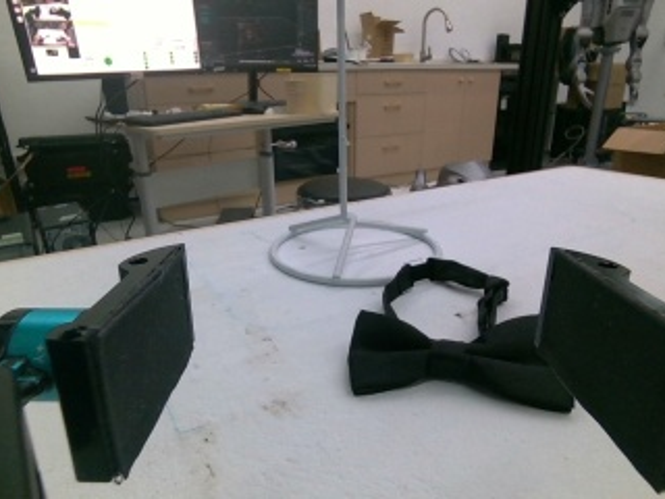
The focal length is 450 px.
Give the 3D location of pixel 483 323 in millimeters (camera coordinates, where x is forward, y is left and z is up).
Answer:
(256, -85, -41)

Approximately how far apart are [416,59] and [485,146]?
33.84 inches

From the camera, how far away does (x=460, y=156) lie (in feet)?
11.413

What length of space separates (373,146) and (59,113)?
1937 mm

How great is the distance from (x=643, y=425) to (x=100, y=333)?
0.082 m

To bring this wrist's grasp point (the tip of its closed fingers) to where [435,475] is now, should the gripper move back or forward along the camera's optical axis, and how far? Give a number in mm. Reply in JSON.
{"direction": "forward", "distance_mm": 51}

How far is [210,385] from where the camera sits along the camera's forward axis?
212 mm

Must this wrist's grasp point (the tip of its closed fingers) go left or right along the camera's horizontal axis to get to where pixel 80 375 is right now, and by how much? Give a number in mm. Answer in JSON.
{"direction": "left", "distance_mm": 42}

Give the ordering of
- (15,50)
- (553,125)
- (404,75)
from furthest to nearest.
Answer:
(553,125)
(404,75)
(15,50)

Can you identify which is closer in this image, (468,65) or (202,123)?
(202,123)

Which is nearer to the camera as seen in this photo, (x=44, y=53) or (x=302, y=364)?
(x=302, y=364)

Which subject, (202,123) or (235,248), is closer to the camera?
(235,248)

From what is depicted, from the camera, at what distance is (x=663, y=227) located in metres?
0.418

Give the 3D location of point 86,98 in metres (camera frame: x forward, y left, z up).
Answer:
(2.615, 1.459, 0.893)

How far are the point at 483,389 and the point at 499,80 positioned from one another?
3.707 meters

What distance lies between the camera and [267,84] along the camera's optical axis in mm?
2088

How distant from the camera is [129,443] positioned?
0.236ft

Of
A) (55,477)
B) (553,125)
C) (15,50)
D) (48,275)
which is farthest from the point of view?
(553,125)

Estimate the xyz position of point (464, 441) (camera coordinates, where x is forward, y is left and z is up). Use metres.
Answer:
(0.179, -0.052, -0.076)

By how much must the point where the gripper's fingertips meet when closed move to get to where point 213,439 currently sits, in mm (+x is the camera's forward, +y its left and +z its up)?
(67, 55, -70)

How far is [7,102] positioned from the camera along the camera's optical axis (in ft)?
8.040

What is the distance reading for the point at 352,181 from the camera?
5.208 ft

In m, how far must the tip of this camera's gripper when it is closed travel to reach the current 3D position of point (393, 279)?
0.179

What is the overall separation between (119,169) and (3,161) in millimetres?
564

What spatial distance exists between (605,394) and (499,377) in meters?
0.126

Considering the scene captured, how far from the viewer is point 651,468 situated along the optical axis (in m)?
0.068

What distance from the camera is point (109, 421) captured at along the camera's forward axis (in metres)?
0.066
